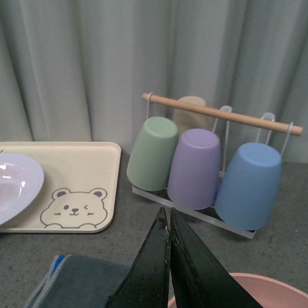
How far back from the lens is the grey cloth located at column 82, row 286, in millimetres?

317 millimetres

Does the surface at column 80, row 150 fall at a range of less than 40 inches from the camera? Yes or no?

yes

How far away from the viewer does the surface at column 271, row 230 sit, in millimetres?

432 millimetres

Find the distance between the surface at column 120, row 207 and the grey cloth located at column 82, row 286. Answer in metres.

0.165 metres

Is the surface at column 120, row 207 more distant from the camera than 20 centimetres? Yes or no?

yes

